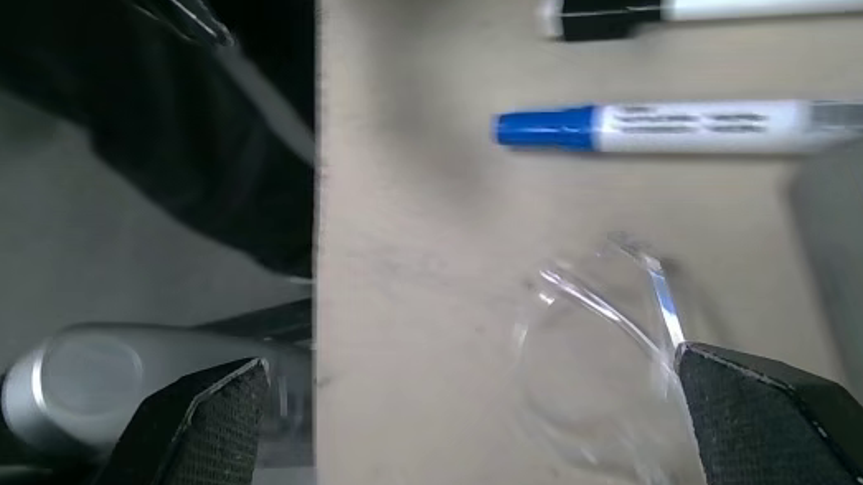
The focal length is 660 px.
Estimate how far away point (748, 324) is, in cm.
15.6
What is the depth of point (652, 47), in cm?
19.9
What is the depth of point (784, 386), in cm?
7.6
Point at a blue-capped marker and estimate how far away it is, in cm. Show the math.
Position in the image: (725, 126)
Opposite edges: (720, 100), (722, 152)
Size in the image = sqrt((722 - 720)**2 + (152 - 100)**2) = 52 px
Physical size ~ 1.4 cm
Depth = focal length * physical size / size in the image = 660 * 1.4 / 52 = 17.8 cm
